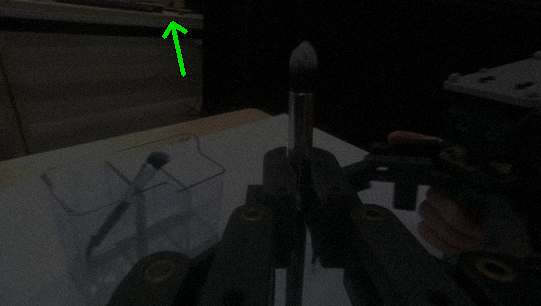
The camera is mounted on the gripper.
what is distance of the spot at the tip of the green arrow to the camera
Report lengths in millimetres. The camera sees the spot at the tip of the green arrow at a depth of 1466 mm.
